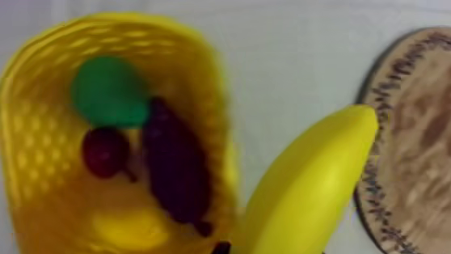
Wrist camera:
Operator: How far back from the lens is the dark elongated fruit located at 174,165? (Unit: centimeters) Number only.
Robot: 25.6
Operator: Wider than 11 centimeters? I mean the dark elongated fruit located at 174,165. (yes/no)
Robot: No
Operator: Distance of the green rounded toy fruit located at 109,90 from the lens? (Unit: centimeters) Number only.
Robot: 24.1
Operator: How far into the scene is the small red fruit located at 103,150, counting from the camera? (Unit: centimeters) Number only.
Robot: 26.5
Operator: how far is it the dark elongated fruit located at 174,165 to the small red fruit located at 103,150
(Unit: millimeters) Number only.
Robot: 75
